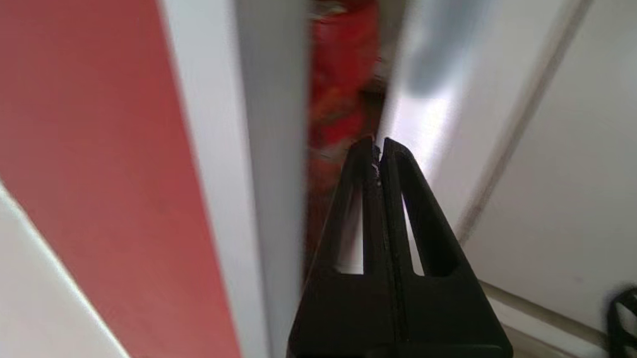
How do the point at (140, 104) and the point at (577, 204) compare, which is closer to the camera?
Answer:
The point at (140, 104)
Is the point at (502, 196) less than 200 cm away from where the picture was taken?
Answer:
Yes
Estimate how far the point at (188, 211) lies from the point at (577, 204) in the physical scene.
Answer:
105.1 cm
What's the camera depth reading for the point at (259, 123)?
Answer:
14.1 cm
